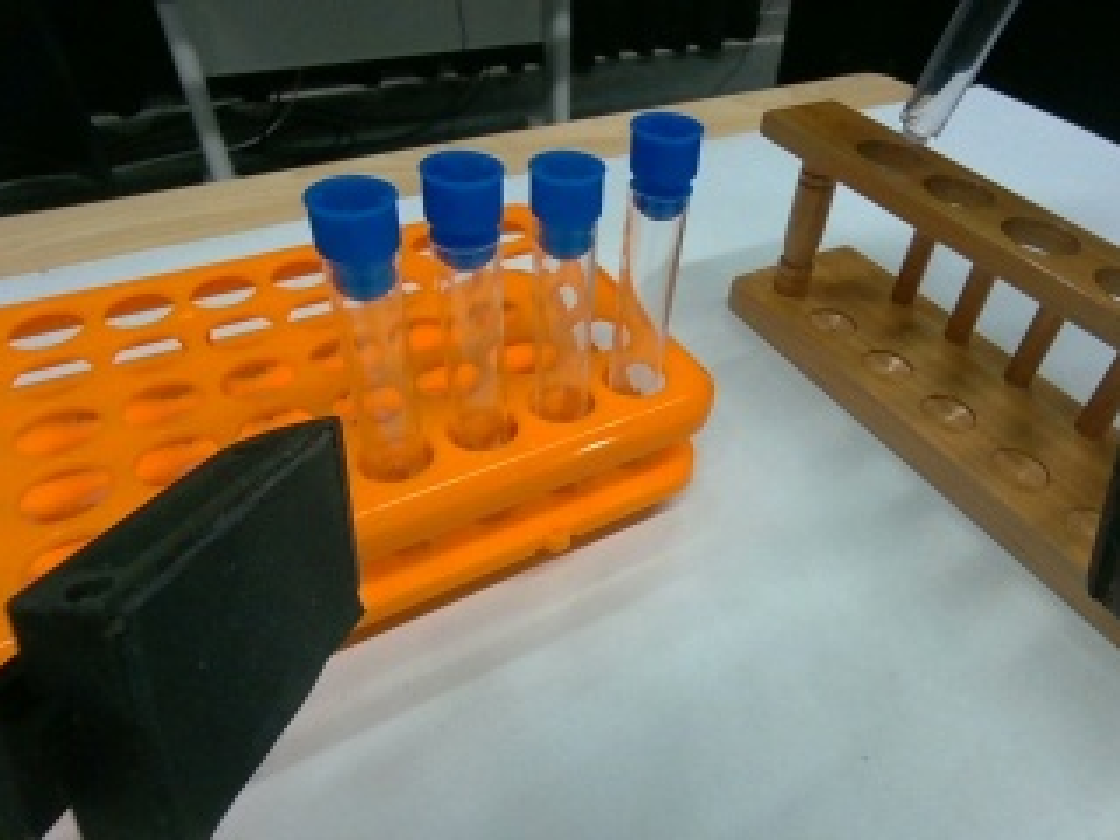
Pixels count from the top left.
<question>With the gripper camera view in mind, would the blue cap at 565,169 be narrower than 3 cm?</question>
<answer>yes</answer>
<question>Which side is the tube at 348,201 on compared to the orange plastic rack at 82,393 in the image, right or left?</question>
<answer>right</answer>
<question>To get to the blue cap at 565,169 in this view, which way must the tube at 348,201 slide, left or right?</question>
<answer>right</answer>
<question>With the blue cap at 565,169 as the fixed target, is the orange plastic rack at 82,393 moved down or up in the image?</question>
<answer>up</answer>
